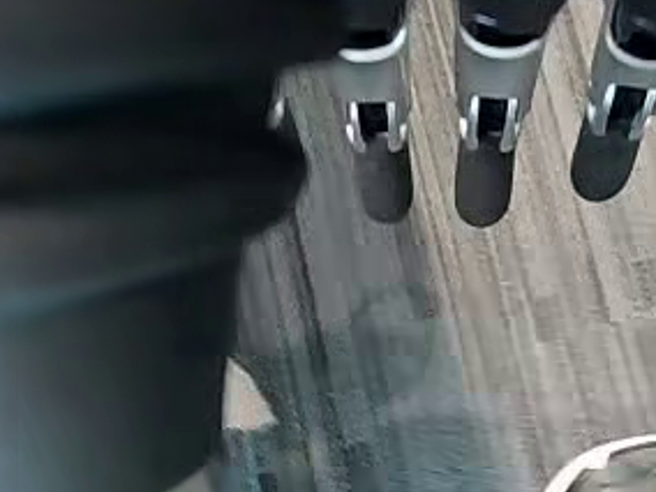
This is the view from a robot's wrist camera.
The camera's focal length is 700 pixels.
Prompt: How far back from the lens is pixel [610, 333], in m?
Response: Maybe 0.570 m.

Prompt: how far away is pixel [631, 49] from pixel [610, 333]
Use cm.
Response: About 50.1 cm apart.

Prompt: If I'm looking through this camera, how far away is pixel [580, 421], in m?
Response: About 0.563 m from the camera.

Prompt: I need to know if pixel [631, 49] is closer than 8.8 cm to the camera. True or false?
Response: False

